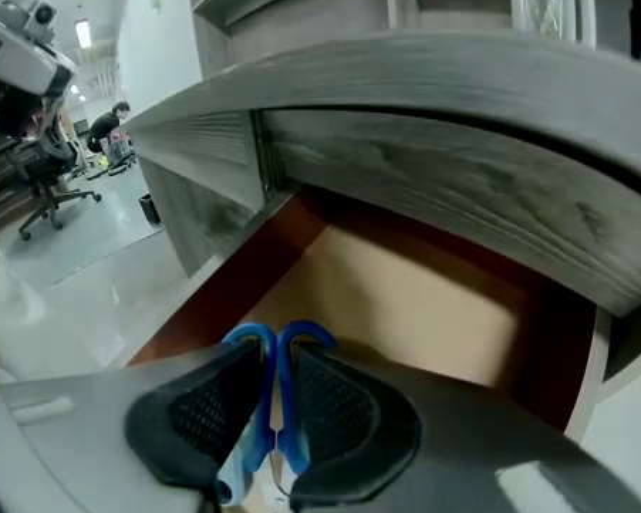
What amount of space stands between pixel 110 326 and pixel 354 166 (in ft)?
3.263

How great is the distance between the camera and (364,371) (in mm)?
79

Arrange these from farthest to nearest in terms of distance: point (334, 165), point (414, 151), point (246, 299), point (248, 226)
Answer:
point (246, 299) → point (248, 226) → point (334, 165) → point (414, 151)

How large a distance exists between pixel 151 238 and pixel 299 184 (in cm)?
87.6

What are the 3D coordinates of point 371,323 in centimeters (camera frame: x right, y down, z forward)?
(3.4, 4.4, 14.1)

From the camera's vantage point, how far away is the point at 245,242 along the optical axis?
0.123 meters

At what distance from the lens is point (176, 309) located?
105mm

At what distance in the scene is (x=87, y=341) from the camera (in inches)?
19.16

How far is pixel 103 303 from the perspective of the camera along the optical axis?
575 mm

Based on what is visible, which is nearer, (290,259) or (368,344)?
(368,344)

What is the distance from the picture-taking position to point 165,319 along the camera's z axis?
0.338 ft

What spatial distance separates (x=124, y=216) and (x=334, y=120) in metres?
1.285

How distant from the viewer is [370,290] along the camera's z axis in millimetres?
153

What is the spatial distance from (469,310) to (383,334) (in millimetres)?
59

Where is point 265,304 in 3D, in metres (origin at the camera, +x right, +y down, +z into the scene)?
(-0.042, 0.038, 0.163)

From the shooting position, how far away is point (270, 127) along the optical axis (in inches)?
4.37

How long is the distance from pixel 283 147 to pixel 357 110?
0.058m

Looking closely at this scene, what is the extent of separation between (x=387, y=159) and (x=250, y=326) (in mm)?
109

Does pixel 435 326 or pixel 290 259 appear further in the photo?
pixel 290 259

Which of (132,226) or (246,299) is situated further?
(132,226)

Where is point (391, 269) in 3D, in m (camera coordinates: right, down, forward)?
(0.052, 0.010, 0.158)

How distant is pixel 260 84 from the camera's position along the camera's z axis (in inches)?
2.74

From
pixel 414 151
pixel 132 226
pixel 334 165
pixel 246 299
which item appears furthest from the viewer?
pixel 132 226
